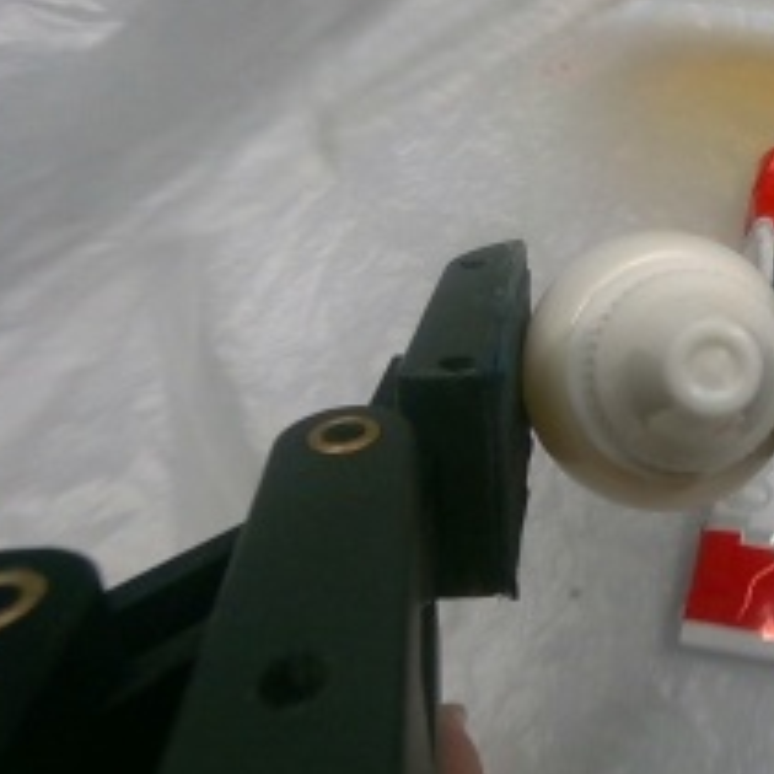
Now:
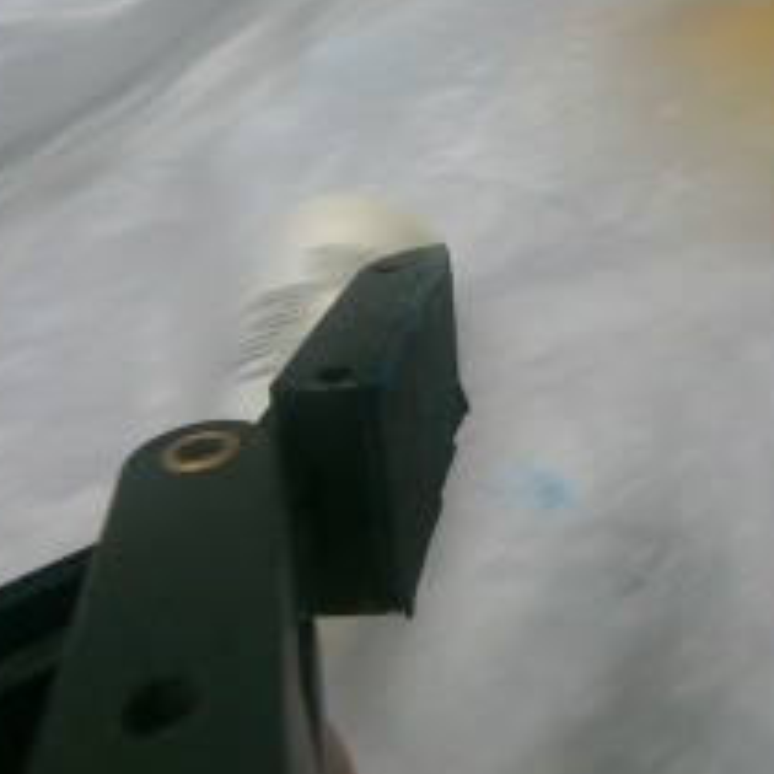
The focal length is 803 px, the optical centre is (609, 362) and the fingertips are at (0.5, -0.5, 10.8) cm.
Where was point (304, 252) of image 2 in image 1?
[281, 282]
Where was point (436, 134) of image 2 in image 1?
[408, 177]
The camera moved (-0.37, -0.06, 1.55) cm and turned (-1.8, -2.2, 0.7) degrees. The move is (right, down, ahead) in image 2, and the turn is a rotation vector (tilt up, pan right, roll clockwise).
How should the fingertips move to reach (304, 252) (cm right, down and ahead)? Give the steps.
In image 1: (281, 282)
Lens distortion: small
Corrected for the turn = (281, 282) rotated by (1.8, 2.2, -0.7) degrees = (314, 262)
Disparity in x = 314 - 304 = 10 px
Pixels from centre = 314 - 609 = -295 px
Depth = (focal length × move right - pixels from centre × move ahead) / disparity = (803 × (-0.37) - (-295) × 1.55) / 10 = (-297.11 - (-457.25)) / 10 = 160.14 / 10 = 16.0 cm
Right of the camera = (x - centre x) × depth / focal length = (304 - 609) × 16.0 / 803 = -6.1 cm
Down from the camera = (y - centre y) × depth / focal length = (252 - 362) × 16.0 / 803 = -2.2 cm
From the fingertips = (right, down, depth) - fingertips = (-6.1, -2.2, 16.0) - (0.5, -0.5, 10.8) = (-6.6, -1.7, 5.2) cm
Between the fingers? no
